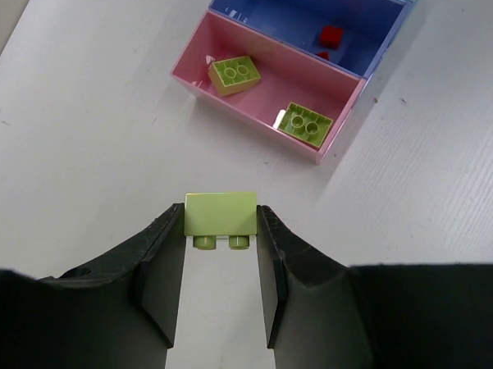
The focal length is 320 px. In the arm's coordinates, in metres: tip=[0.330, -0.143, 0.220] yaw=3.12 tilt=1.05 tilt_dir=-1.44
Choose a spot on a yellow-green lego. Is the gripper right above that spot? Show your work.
Yellow-green lego: at (233, 75)
Going straight down, the gripper lands at: (220, 211)
Offset right in the picture ≈ -0.040 m (as if seen from straight overhead; perspective puts the point's pixel right of the landing spot)
Offset up in the picture ≈ 0.154 m
Picture right, in the arm's axes = (cos(yaw), sin(yaw)) = (cos(3.12), sin(3.12)) = (-1.000, 0.022)
Picture up, in the arm's axes = (-sin(yaw), cos(yaw)) = (-0.022, -1.000)
Move = offset right · picture right + offset up · picture up = -0.040 · (-1.000, 0.022) + 0.154 · (-0.022, -1.000) = (0.037, -0.155) m
Target = tip + move = (0.330, -0.143) + (0.037, -0.155) = (0.367, -0.298) m
Length of the move = √(0.037² + (-0.155)²) = 0.159 m
Lined up (within 0.02 m)? 0.159 ≥ 0.02, so no
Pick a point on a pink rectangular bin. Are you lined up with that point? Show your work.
Pink rectangular bin: at (297, 78)
Going straight down, the gripper lands at: (220, 211)
Offset right in the picture ≈ 0.028 m
Offset up in the picture ≈ 0.147 m
Picture right, in the arm's axes = (cos(yaw), sin(yaw)) = (cos(3.12), sin(3.12)) = (-1.000, 0.022)
Picture up, in the arm's axes = (-sin(yaw), cos(yaw)) = (-0.022, -1.000)
Move = offset right · picture right + offset up · picture up = 0.028 · (-1.000, 0.022) + 0.147 · (-0.022, -1.000) = (-0.031, -0.146) m
Target = tip + move = (0.330, -0.143) + (-0.031, -0.146) = (0.299, -0.289) m
Length of the move = √((-0.031)² + (-0.146)²) = 0.149 m
Lined up (within 0.02 m)? 0.149 ≥ 0.02, so no
